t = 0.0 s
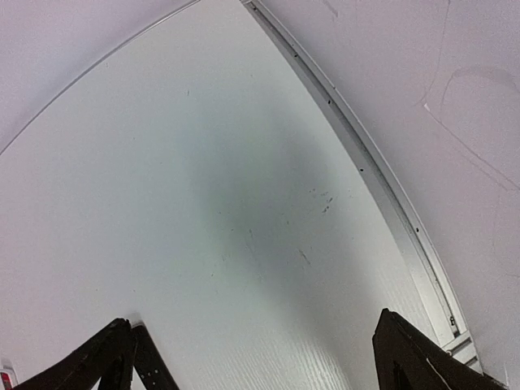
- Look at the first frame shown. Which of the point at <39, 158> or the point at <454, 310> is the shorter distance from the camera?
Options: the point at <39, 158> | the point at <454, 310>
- the point at <454, 310>
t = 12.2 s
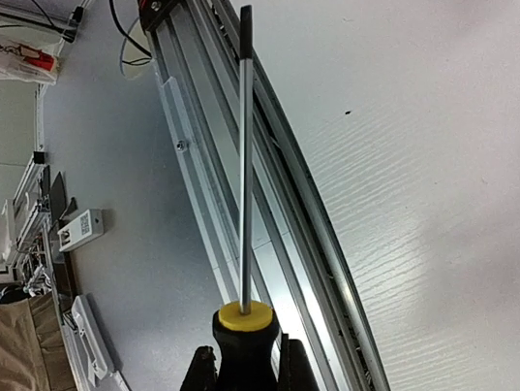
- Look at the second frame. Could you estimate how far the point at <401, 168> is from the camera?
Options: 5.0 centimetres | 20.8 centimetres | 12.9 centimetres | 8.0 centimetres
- 20.8 centimetres
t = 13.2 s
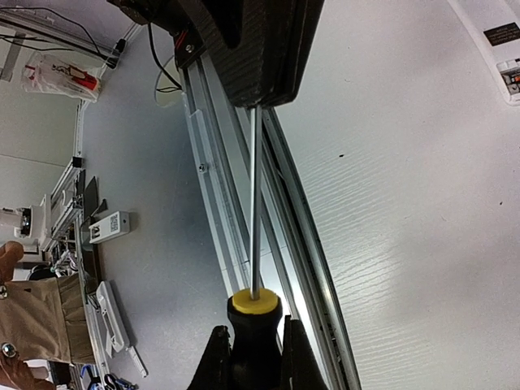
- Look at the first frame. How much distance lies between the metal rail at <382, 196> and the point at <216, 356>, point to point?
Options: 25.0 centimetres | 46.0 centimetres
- 25.0 centimetres
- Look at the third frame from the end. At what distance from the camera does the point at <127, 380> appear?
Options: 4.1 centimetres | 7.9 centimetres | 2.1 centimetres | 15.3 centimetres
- 7.9 centimetres
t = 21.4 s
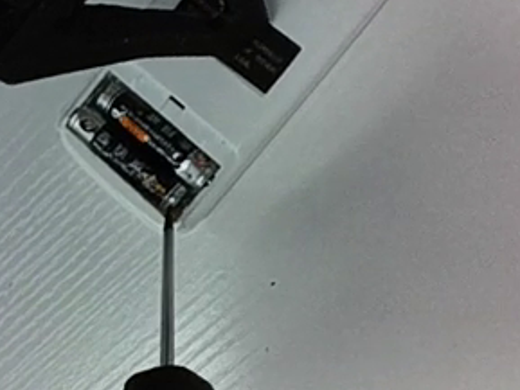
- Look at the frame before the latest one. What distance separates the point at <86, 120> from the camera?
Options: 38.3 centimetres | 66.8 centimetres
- 66.8 centimetres
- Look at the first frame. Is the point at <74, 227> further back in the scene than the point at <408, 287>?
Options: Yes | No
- Yes
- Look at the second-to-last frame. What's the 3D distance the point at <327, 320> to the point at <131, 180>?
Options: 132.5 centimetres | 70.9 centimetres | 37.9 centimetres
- 37.9 centimetres
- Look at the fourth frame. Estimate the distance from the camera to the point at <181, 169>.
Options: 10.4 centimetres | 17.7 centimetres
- 17.7 centimetres
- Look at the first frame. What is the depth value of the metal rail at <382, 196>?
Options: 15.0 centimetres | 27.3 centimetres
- 27.3 centimetres
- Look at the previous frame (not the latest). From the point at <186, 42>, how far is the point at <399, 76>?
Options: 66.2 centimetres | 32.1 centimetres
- 32.1 centimetres
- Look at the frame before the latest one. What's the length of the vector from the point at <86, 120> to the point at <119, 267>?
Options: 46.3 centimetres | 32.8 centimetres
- 46.3 centimetres
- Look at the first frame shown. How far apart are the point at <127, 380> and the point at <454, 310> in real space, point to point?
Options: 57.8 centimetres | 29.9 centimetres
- 29.9 centimetres
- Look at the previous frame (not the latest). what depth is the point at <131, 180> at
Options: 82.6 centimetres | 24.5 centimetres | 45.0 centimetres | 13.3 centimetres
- 45.0 centimetres
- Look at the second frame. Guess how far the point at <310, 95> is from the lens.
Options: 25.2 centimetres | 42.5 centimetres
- 25.2 centimetres
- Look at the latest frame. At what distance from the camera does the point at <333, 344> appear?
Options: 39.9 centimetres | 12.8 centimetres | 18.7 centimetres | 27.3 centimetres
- 18.7 centimetres
